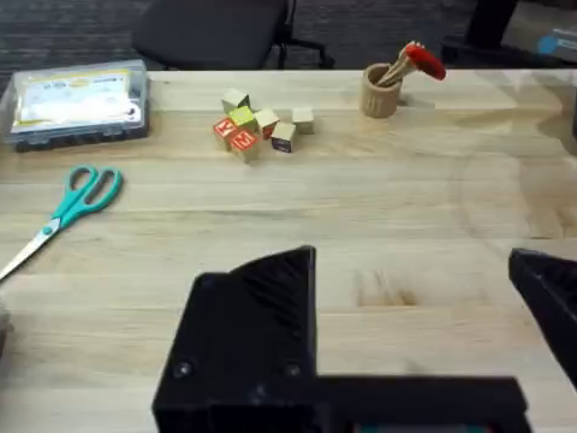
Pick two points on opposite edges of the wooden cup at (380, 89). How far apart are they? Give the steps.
Real size ≈ 7.8 cm
Edges: (378, 117), (383, 63)
Size in the image = √((383 − 378)² + (117 − 63)²) = 54 px
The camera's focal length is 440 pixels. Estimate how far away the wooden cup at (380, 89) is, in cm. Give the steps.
Depth = focal length × real size / size in the image = 440 × 7.8 / 54 = 63.6 cm
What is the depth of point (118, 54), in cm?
189.5
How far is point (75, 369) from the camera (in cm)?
50.4
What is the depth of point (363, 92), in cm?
65.7
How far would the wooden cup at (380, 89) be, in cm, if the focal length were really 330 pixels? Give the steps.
Depth = focal length × real size / size in the image = 330 × 7.8 / 54 = 47.7 cm
